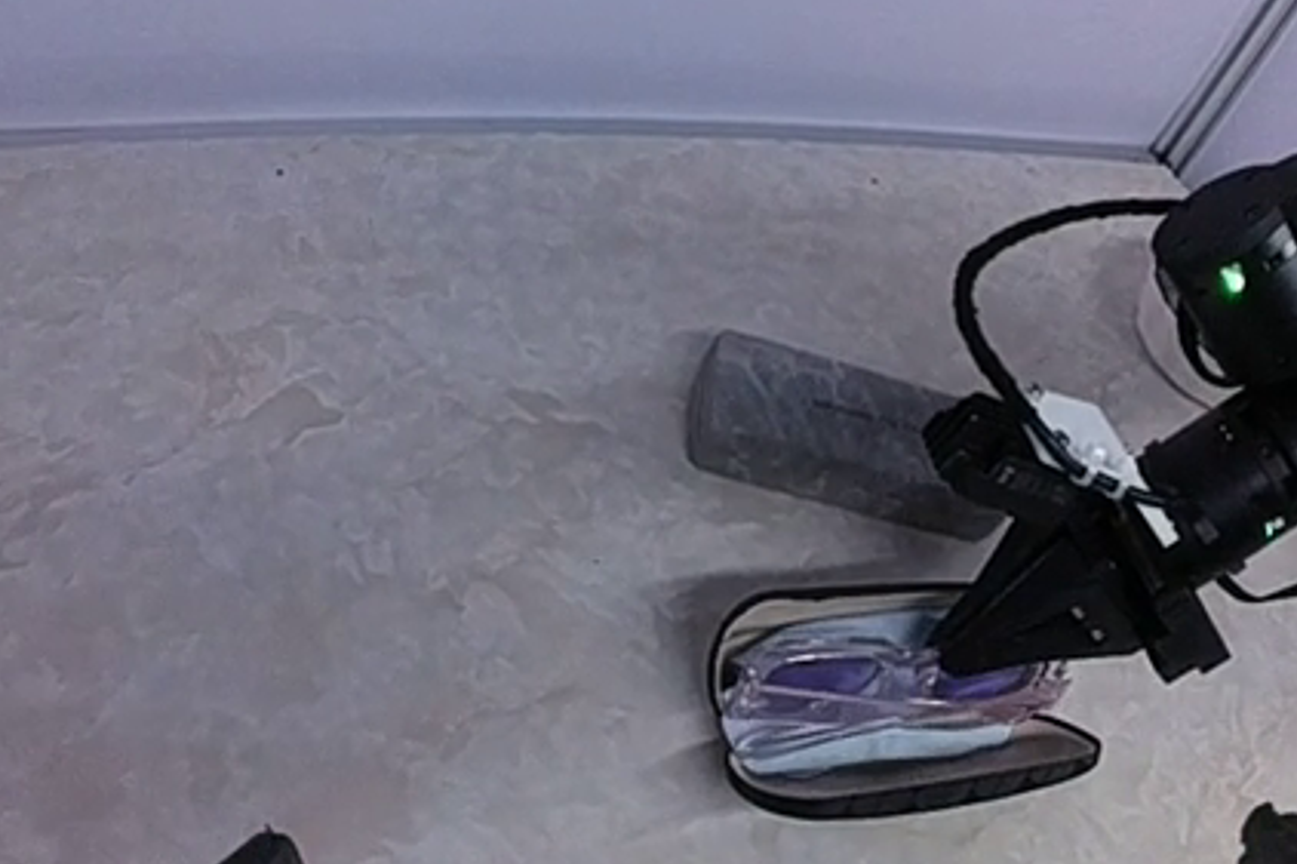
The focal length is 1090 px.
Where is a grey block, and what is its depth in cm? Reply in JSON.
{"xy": [800, 422], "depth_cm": 50.0}
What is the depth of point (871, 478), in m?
0.503
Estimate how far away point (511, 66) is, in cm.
63.2
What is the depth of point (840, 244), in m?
0.670
